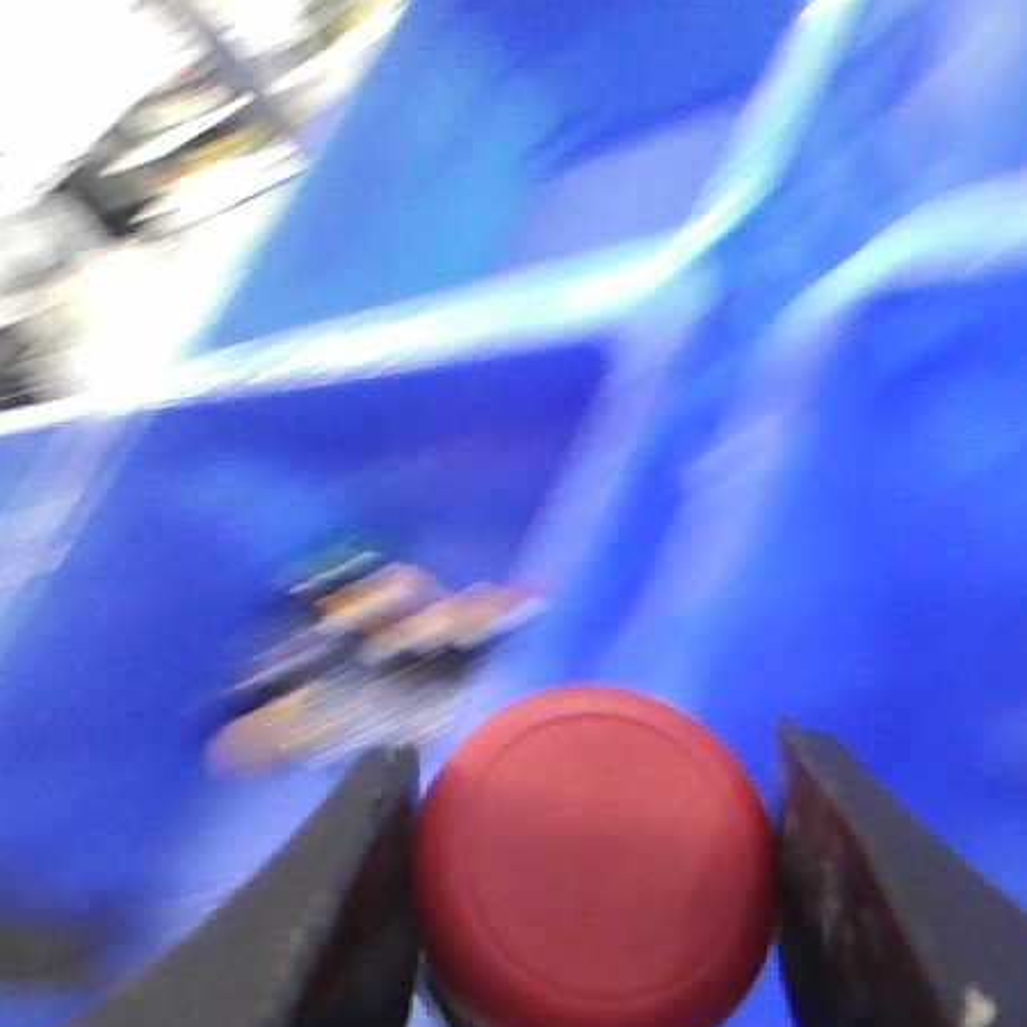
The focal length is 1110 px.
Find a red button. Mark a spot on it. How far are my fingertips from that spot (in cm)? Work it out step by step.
Where the fingertips would meet: pixel (597, 823), depth ≈ 11.7 cm
Red button: pixel (594, 852), depth ≈ 10.3 cm
Ahead = object depth - fingertip depth = 10.3 - 11.7 = -1.4 cm
Right of the fingertips ≈ 0.0 cm
Down from the fingertips ≈ -0.1 cm
Distance = sqrt(ahead^2 + right^2 + down^2) = sqrt((-1.4)^2 + 0.0^2 + (-0.1)^2) = 1.4 cm
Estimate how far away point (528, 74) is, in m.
0.710
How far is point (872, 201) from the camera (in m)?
0.397
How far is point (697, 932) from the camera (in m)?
0.100
